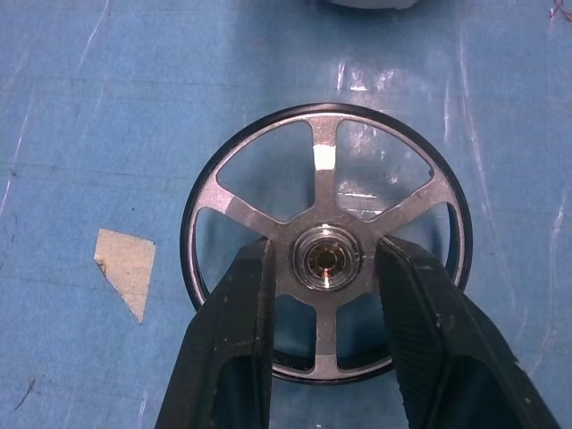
- depth of the surface at 561,98: 122 mm.
- far object the surface at 220,325 vs the surface at 332,374: The surface at 332,374.
- camera-to-surface at 554,150 distance: 120 mm.
- range to the surface at 387,262: 92 mm.
- camera range to the surface at 351,216: 102 mm.
- the surface at 238,255 depth estimate: 88 mm.
